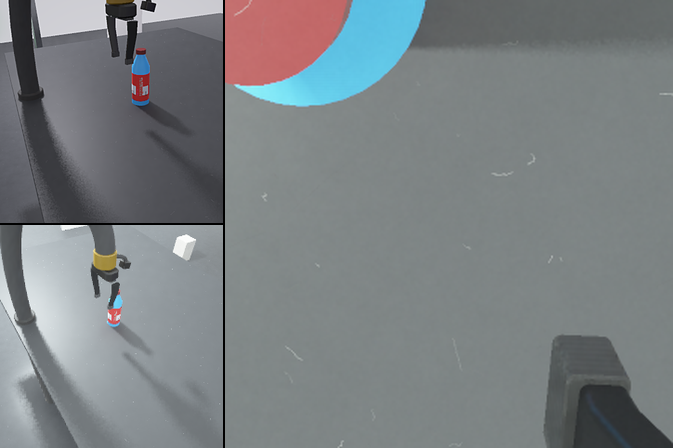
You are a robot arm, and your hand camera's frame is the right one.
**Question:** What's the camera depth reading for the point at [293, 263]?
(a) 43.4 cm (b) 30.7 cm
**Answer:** b

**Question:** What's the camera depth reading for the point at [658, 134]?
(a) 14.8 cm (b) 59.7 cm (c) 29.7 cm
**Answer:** c

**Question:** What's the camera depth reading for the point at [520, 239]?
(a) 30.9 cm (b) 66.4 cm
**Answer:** a

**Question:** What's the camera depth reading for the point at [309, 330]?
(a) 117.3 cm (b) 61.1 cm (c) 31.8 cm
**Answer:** c

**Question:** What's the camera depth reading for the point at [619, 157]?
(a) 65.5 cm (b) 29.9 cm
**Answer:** b

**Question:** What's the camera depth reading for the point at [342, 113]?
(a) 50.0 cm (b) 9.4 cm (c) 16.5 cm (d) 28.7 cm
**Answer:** d

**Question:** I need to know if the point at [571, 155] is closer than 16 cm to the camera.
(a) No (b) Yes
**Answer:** a

